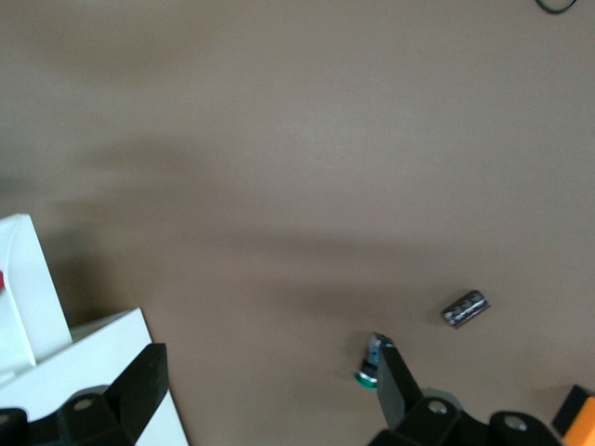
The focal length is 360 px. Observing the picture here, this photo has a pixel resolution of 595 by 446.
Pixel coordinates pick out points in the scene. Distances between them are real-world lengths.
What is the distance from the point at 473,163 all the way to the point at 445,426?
1.621 ft

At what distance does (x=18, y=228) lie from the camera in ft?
1.489

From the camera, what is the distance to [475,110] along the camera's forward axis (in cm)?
51.0

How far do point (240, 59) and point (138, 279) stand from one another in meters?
0.393

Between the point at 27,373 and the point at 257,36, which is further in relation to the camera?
the point at 257,36

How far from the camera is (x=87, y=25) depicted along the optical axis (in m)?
0.562

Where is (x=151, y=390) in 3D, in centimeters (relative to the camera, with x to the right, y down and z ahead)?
(-5.6, 6.2, 13.4)

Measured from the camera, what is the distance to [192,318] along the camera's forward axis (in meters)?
0.602

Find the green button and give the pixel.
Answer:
(371,365)

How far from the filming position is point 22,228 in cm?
45.7

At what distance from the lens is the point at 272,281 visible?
57.7 centimetres

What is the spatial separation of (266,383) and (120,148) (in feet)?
1.498

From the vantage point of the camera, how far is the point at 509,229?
1.718ft

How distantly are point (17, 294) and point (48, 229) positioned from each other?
8.98 inches

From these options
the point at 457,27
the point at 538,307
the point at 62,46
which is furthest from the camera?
the point at 62,46

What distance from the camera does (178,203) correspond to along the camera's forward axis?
1.905 ft

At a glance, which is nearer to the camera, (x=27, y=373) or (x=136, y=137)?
(x=27, y=373)

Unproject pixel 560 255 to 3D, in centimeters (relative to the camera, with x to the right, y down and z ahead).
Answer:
(38.0, 4.6, 51.9)
